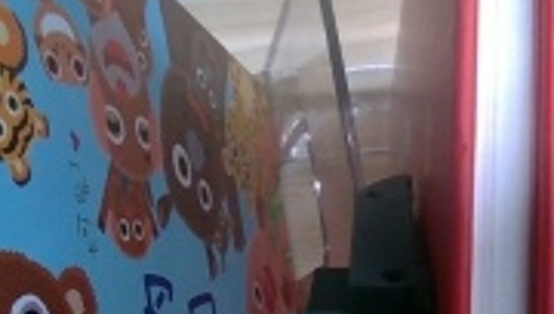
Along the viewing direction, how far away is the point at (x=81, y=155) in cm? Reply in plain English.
It's roughly 14.2 cm from the lens.
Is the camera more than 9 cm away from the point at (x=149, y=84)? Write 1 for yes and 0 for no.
1
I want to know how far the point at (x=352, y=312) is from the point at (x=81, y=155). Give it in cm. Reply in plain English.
Around 7.8 cm, point to point.
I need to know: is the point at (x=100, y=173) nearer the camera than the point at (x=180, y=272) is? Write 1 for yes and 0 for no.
1
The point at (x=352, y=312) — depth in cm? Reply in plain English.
Somewhere near 8.3 cm.
